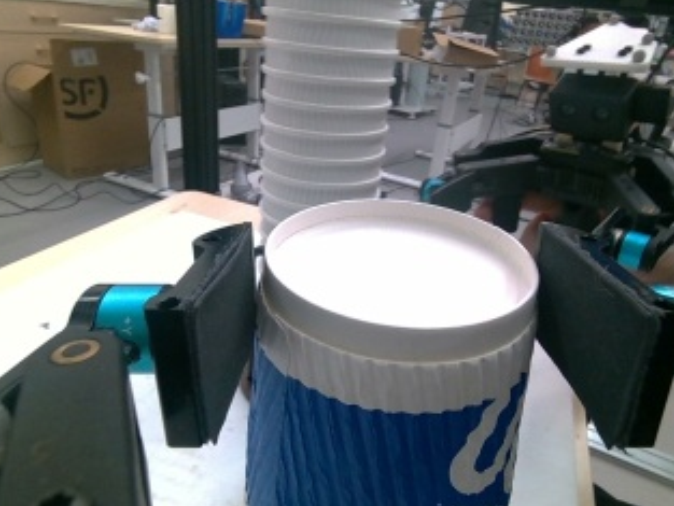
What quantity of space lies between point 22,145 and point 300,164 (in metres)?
2.77

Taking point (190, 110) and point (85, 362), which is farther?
point (190, 110)

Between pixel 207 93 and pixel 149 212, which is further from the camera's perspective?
pixel 207 93

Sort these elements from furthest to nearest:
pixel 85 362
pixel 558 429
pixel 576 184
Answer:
pixel 558 429 → pixel 576 184 → pixel 85 362

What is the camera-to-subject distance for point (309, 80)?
0.25 metres

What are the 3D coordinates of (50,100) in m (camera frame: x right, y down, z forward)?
(-1.353, -0.723, 2.241)

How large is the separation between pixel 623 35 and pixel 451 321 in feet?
0.82

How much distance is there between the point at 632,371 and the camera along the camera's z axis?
70 millimetres

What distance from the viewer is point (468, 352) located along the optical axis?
0.08m

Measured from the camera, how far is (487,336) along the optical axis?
8.1 centimetres

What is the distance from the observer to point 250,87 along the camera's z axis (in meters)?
2.82

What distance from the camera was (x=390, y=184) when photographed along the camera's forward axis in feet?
9.41

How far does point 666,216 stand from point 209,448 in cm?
29.6

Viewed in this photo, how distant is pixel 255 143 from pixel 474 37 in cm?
143.6

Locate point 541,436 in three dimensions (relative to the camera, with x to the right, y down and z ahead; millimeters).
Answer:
(153, 137, 343)

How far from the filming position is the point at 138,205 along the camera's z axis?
2.17 meters

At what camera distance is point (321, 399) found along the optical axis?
8.4cm
